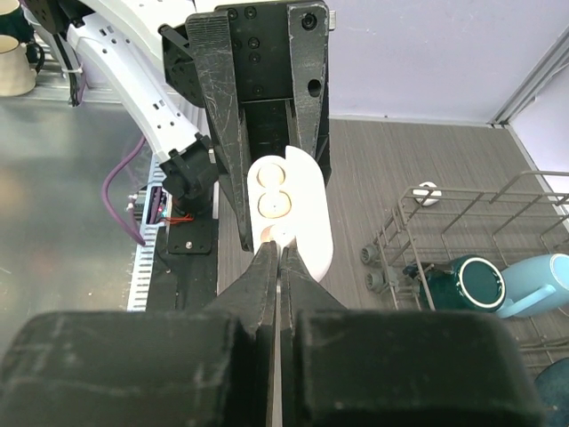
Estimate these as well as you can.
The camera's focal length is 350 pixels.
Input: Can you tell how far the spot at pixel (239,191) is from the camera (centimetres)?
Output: Roughly 17.3 cm
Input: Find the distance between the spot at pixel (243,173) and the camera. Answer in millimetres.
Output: Roughly 175 mm
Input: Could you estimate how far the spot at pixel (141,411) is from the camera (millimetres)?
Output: Roughly 29 mm
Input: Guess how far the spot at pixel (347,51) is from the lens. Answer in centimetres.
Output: Roughly 72.9 cm
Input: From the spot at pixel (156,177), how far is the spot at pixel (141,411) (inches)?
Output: Roughly 25.6 in
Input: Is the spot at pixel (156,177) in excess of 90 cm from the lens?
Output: No
